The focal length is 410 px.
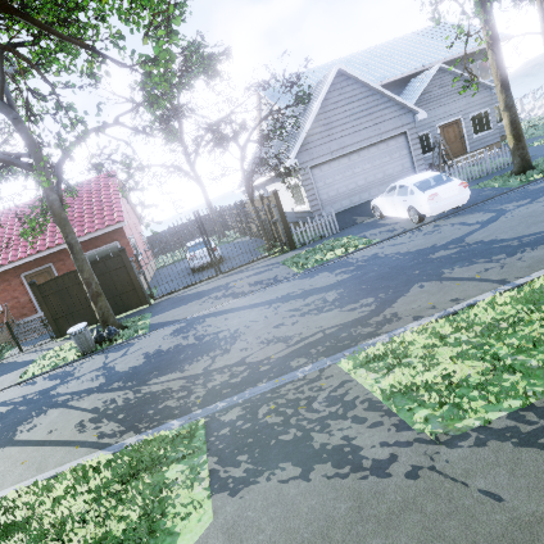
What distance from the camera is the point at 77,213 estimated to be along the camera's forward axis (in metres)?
22.3

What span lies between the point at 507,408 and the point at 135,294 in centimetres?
1494

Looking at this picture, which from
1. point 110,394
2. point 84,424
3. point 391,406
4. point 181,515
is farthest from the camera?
point 110,394

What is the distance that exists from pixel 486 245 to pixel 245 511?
8.61 m

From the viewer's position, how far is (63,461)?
21.1 ft

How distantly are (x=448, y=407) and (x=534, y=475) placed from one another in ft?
3.67

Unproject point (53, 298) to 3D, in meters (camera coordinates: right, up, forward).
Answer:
(-8.96, -1.11, 16.08)

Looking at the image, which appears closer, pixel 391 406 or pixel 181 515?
pixel 181 515

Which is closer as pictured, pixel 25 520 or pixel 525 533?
pixel 525 533

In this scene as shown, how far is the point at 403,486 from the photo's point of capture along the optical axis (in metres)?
3.66

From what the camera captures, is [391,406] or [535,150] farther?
[535,150]

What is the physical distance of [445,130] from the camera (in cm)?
2643

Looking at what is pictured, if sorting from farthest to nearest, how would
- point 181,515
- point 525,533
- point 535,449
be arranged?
point 181,515 > point 535,449 > point 525,533

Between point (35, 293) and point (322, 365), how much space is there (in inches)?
542

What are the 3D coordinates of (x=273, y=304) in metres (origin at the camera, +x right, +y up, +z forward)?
(0.01, -0.94, 11.25)

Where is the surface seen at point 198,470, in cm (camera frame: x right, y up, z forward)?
(-93, -248, 488)

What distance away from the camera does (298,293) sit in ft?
37.9

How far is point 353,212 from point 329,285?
9.18 meters

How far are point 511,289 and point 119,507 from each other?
6796 millimetres

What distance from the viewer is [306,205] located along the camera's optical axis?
2058cm

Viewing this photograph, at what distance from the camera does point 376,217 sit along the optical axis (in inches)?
701

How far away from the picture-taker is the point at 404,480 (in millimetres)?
3730

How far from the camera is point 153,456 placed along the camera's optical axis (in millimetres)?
5620
